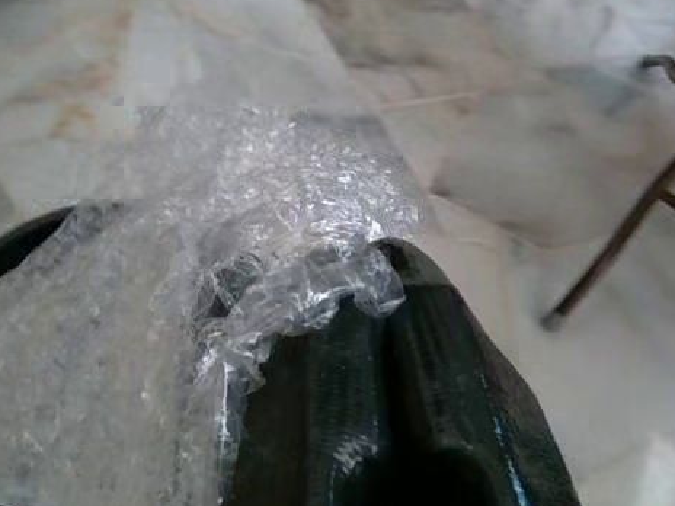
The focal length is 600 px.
Determine whether the point at x=322, y=60 or the point at x=19, y=138 is closer to the camera.
the point at x=19, y=138
ok so the point at x=253, y=391 and the point at x=66, y=122, which one is further away from the camera in this shot
the point at x=66, y=122
Give the depth of the point at x=517, y=230 relative to the camera.
90.8 cm
How far from the camera would you say the point at x=28, y=64 is?
84.4 cm
Measure how far the point at x=253, y=391 and the point at x=517, y=230 are from each other.
89.1 cm
